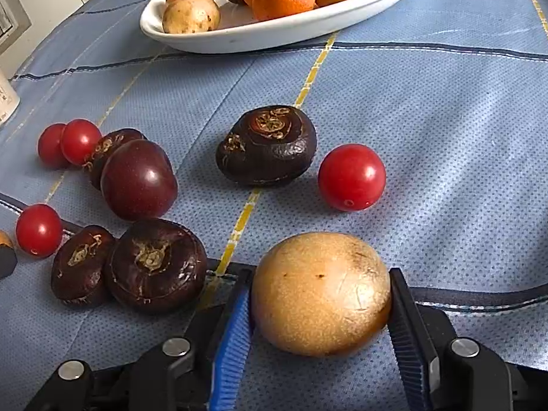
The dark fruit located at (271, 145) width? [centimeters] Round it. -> 5cm
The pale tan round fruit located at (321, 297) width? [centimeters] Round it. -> 4cm
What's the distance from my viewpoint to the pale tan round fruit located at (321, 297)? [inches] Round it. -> 4in
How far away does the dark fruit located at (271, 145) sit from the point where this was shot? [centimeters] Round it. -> 15cm
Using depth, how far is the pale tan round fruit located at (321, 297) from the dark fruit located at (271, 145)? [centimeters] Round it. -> 8cm
